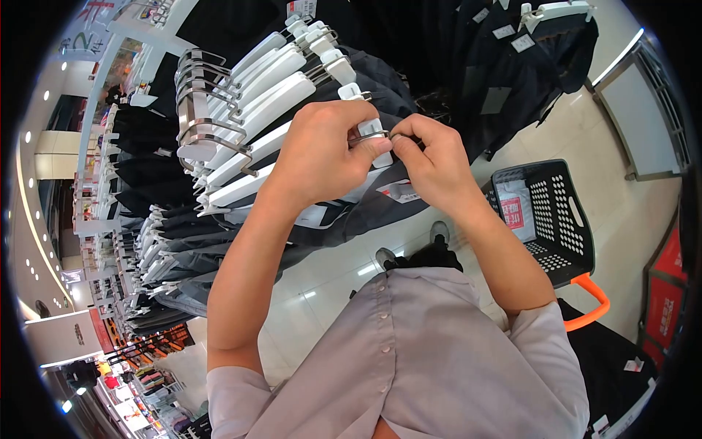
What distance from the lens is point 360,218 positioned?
19.89 inches

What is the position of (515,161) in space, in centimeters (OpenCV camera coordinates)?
(103.5, -37.5, 111.4)

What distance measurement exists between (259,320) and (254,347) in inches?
1.86

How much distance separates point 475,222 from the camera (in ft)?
0.669

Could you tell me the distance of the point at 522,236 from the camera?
1.030 m

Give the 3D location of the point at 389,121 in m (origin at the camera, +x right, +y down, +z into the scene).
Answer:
(0.045, -0.119, 0.248)

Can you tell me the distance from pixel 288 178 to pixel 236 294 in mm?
126

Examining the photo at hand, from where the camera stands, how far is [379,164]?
0.811 feet

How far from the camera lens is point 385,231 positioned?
4.592ft

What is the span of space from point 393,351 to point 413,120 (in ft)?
0.880

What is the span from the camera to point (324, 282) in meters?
1.609

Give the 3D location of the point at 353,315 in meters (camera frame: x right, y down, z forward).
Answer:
(0.002, 0.150, 0.335)

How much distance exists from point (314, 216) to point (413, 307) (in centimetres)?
23.8

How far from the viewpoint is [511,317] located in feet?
0.815

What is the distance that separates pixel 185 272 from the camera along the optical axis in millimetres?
551

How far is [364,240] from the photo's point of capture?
53.99 inches
